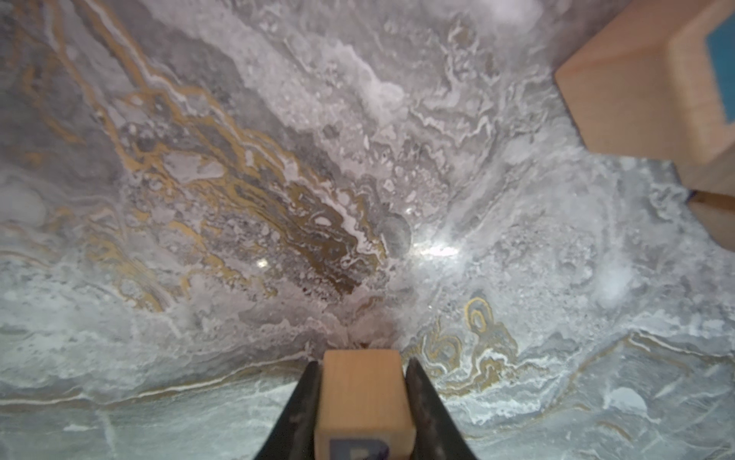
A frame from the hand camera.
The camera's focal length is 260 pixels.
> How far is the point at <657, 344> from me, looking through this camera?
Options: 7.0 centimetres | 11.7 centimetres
11.7 centimetres
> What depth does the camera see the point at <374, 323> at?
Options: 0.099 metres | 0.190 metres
0.099 metres
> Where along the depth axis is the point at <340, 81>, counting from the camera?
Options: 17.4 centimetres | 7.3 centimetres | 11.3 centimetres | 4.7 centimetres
7.3 centimetres
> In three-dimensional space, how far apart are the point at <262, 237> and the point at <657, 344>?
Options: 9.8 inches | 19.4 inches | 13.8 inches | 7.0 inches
7.0 inches
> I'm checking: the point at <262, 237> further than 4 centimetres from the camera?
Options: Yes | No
Yes
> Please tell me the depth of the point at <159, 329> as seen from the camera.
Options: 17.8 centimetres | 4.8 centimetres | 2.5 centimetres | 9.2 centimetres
9.2 centimetres
